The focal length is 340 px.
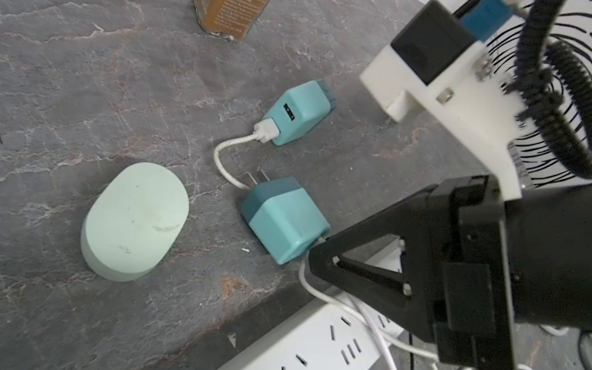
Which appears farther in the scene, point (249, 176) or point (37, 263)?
point (249, 176)

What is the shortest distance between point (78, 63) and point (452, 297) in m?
0.23

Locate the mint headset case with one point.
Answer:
[133, 229]

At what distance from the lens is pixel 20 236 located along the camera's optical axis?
0.14 meters

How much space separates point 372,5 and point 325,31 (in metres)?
0.16

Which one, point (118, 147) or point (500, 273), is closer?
point (500, 273)

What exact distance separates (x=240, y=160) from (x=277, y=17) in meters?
0.18

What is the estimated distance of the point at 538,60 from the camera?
14.6 cm

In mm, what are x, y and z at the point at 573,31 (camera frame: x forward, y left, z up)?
(687, -464, 242)

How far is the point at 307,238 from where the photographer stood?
8.57 inches

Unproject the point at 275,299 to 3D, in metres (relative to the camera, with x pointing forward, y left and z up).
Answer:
(0.216, 0.015, -0.069)

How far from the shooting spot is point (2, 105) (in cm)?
15.6

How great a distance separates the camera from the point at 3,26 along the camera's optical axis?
17.2 centimetres

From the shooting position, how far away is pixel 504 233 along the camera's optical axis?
0.15 meters

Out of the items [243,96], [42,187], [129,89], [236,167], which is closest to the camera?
[42,187]

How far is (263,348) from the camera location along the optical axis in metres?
0.17

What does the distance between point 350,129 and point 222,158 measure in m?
0.16

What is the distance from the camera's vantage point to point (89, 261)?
0.477ft
